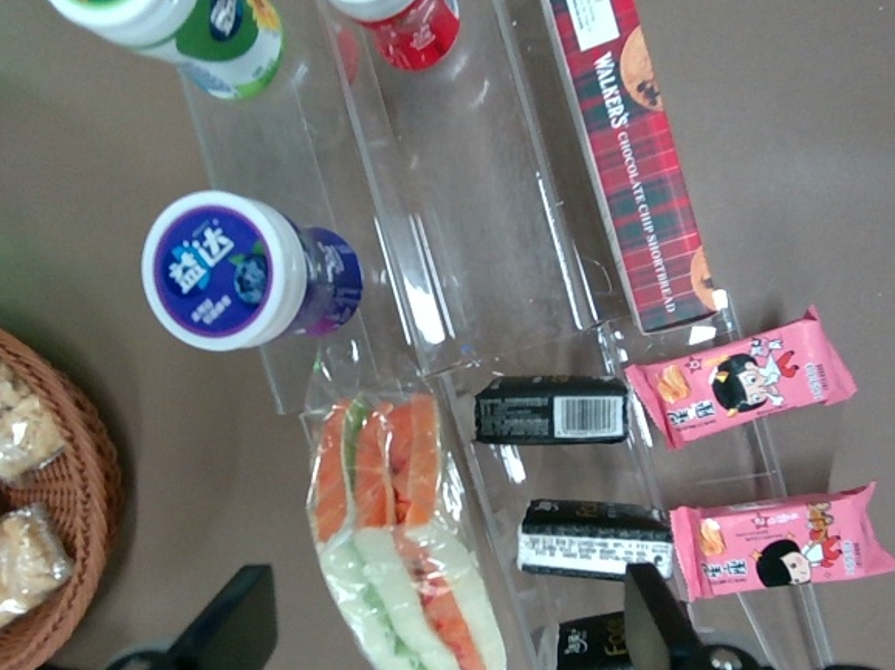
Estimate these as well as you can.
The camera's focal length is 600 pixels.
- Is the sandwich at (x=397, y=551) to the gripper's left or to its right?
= left
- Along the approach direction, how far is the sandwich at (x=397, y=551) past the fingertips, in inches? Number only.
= 1.3
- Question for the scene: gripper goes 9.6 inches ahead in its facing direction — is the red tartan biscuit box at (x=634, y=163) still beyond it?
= nope
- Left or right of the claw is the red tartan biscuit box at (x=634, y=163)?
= right
